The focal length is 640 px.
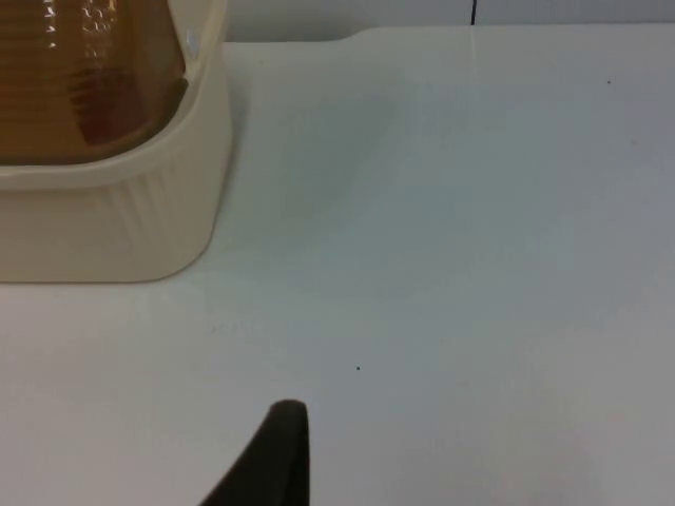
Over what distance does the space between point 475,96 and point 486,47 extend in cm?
9.1

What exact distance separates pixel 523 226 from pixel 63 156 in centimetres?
33.7

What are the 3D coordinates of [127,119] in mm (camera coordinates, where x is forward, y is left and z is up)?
(391, 126, 92)

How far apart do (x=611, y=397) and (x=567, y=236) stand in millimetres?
143

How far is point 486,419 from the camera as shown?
402 millimetres

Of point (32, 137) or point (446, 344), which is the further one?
point (446, 344)

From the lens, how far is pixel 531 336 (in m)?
0.44

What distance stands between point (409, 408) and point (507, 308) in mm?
109

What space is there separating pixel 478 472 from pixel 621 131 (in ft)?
1.20

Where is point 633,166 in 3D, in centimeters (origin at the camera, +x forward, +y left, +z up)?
(55.4, -25.3, 9.0)

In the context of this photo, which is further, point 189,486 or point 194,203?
point 194,203

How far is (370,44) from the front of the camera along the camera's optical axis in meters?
0.71

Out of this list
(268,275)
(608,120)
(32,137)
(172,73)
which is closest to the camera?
(32,137)

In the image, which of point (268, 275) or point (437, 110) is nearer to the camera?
point (268, 275)

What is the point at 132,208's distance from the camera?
0.42 metres

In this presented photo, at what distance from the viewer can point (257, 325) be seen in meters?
0.46

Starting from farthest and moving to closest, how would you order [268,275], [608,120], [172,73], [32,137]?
[608,120] > [268,275] > [172,73] > [32,137]

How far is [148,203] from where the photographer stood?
42.8 centimetres

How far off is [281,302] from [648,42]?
1.636 ft

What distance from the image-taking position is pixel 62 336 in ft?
1.52

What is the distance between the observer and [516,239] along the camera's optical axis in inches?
19.79

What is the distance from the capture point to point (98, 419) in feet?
1.37

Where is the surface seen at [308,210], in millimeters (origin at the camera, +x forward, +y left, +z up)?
(537, 23, 51)
